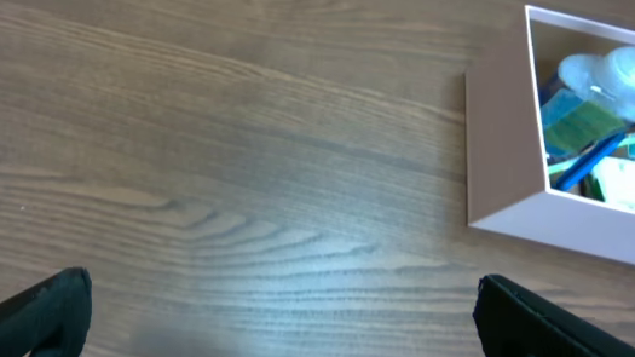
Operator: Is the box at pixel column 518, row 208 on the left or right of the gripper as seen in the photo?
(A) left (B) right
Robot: (B) right
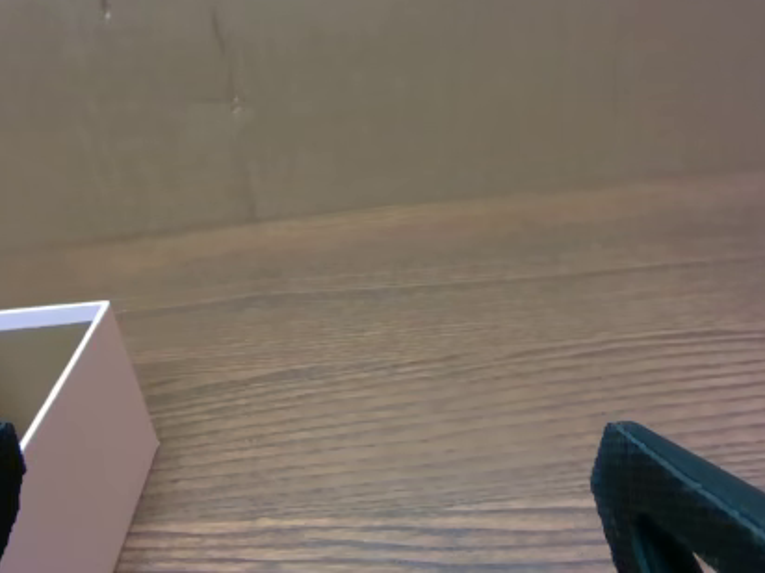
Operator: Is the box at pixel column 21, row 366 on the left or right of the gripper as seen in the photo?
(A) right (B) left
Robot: (B) left
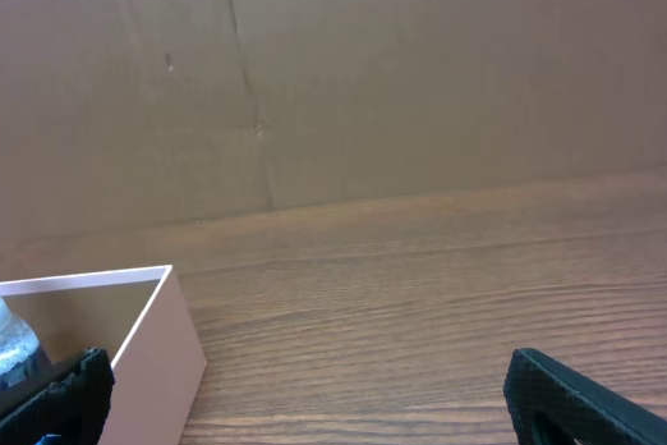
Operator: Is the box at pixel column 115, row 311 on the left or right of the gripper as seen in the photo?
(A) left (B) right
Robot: (A) left
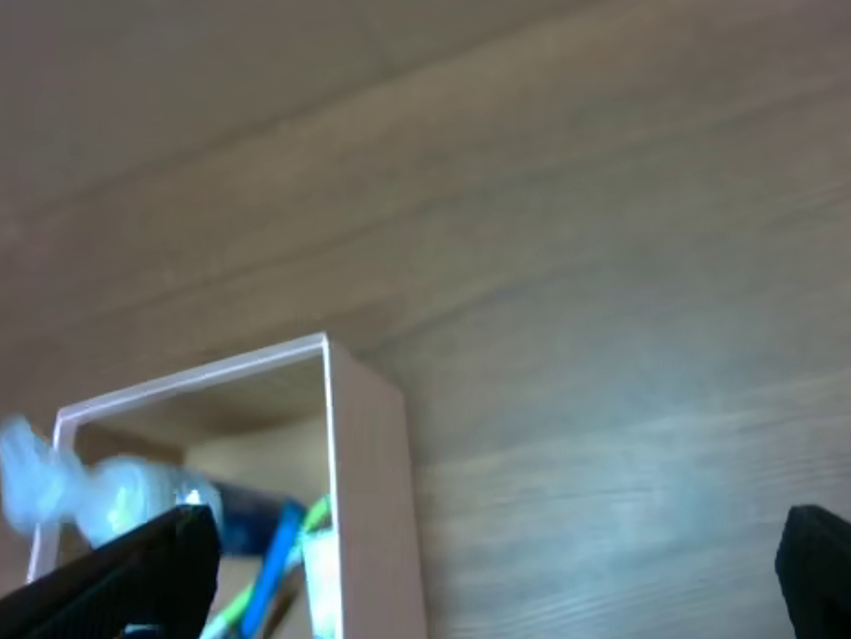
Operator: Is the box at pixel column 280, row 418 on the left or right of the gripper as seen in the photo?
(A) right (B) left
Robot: (B) left
